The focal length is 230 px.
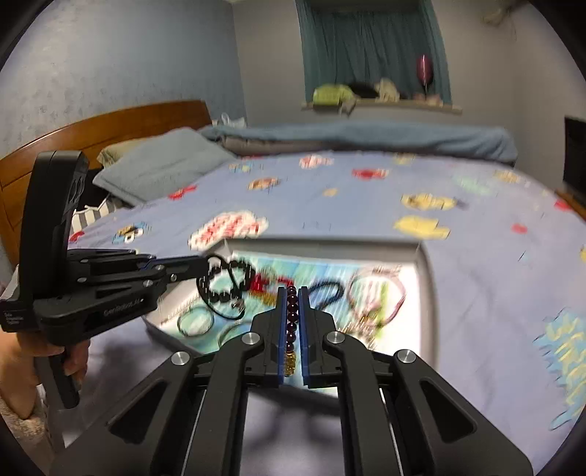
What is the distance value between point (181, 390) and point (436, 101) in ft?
8.295

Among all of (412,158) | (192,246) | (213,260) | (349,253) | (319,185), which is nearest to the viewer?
(349,253)

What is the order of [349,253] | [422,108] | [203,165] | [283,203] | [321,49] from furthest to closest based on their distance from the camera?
[321,49], [422,108], [203,165], [283,203], [349,253]

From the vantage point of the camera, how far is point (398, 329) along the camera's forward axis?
179 millimetres

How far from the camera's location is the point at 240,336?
0.260ft

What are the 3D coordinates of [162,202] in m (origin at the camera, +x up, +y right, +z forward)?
(0.127, -0.426, 0.662)

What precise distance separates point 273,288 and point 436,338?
0.624 ft

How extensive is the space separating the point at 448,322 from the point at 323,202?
0.378 metres

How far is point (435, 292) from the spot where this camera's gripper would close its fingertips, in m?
0.129

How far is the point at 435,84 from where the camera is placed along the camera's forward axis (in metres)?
1.580

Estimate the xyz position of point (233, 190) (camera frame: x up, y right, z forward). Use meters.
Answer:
(0.160, -0.180, 0.700)

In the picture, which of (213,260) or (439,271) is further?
(213,260)

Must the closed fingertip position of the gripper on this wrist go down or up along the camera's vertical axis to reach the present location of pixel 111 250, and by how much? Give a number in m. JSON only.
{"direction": "up", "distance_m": 0.027}

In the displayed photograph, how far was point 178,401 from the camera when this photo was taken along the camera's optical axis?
0.157 feet

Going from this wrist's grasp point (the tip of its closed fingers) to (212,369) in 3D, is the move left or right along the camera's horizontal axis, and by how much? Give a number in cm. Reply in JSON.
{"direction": "left", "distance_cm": 2.9}

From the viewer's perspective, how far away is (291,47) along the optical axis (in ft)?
5.549

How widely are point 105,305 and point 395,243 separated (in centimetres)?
27.8

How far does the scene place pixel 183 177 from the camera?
2.785 feet

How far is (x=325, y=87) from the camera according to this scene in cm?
189.3

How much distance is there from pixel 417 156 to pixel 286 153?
2.156ft

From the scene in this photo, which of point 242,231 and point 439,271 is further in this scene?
point 242,231

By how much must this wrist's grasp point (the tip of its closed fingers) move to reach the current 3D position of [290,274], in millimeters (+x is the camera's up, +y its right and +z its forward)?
(-7, 0, 160)

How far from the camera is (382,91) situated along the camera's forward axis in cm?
180.9

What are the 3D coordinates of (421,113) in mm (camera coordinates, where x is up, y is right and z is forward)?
(1210, 1250, 1632)

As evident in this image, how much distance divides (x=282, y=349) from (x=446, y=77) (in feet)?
8.182

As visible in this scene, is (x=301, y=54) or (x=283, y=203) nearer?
(x=283, y=203)

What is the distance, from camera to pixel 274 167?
887mm
